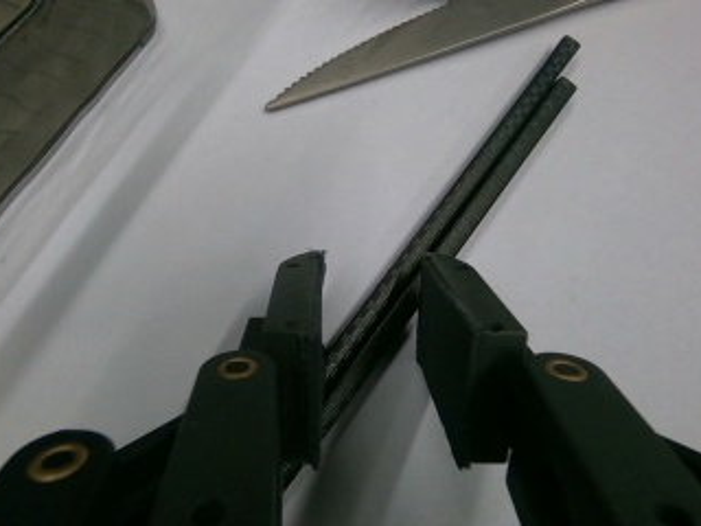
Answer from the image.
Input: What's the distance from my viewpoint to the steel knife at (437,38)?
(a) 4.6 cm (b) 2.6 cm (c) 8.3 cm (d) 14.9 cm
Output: d
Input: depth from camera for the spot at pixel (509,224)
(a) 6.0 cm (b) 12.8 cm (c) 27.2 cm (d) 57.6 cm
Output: b
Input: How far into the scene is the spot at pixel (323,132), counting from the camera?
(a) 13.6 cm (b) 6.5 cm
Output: a
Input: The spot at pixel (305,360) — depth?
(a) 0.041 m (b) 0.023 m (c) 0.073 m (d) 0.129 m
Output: c
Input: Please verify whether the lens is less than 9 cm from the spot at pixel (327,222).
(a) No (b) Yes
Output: a
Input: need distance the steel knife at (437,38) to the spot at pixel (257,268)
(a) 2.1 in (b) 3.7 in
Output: b
